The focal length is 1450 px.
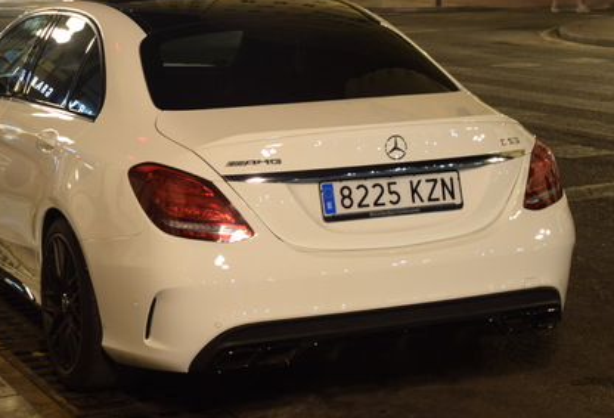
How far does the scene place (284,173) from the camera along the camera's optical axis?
16.1 ft

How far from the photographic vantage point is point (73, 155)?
540 centimetres

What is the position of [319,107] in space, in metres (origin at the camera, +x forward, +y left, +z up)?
(5.32, -0.05, 0.37)

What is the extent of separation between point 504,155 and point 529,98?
9.30m

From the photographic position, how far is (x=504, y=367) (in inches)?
227

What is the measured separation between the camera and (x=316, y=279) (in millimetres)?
4900

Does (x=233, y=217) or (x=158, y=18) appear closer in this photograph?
(x=233, y=217)

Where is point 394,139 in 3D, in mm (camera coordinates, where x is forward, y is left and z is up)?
(5084, -307, 243)

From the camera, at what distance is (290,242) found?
16.1ft

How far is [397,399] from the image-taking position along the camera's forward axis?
17.7ft

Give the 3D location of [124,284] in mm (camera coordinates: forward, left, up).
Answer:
(4962, 625, -258)

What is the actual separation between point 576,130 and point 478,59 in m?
7.00

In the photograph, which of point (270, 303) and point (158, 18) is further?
point (158, 18)

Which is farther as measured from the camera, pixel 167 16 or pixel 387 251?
pixel 167 16

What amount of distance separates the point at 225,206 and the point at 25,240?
1.34m

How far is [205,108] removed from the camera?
17.4ft

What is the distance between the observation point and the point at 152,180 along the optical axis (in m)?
4.93

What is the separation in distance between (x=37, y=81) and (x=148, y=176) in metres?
1.46

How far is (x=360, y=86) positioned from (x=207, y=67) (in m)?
0.60

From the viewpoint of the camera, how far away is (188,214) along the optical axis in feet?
15.9

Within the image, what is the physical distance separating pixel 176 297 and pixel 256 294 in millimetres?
266
